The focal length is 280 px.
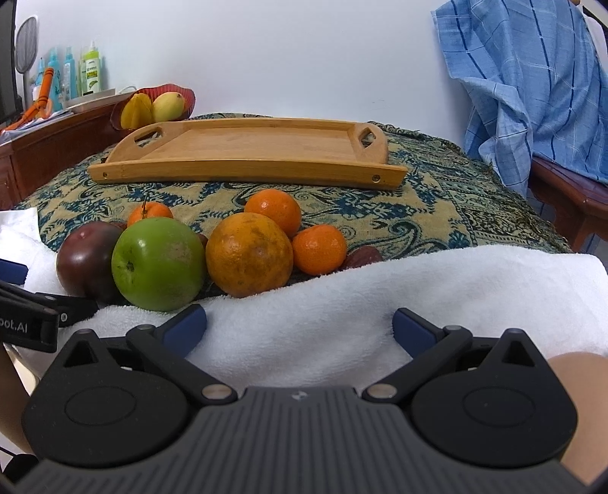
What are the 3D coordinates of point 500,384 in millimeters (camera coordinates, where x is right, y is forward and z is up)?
(49, 50, -34)

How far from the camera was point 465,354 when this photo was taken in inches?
2.92

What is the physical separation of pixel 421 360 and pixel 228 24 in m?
0.868

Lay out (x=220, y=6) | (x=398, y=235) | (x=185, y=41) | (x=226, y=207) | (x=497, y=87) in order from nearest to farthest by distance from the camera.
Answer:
(x=398, y=235) < (x=226, y=207) < (x=497, y=87) < (x=220, y=6) < (x=185, y=41)

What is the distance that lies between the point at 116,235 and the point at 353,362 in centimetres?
16.9

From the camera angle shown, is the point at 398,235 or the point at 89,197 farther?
the point at 89,197

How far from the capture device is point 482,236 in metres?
0.221

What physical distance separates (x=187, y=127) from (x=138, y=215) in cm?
35.5

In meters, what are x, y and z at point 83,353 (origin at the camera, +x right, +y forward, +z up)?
(-0.070, 0.066, -0.035)

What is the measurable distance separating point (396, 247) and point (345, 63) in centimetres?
65.7

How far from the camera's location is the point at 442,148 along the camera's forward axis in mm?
514

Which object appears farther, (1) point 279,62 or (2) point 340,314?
(1) point 279,62

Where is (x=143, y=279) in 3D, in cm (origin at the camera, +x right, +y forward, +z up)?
(-8.2, 13.2, -1.9)

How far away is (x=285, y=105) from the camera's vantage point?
0.726m

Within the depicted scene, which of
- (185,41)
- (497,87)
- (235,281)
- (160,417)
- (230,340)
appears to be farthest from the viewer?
(185,41)

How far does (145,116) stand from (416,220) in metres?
0.564

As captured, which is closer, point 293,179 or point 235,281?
point 235,281

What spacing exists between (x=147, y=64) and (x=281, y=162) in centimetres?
78.1

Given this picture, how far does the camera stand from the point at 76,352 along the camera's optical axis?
0.063 meters

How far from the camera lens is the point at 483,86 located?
46.6 centimetres

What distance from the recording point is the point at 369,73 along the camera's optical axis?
653 mm

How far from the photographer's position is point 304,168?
0.269 meters

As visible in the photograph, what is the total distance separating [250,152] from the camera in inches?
13.54
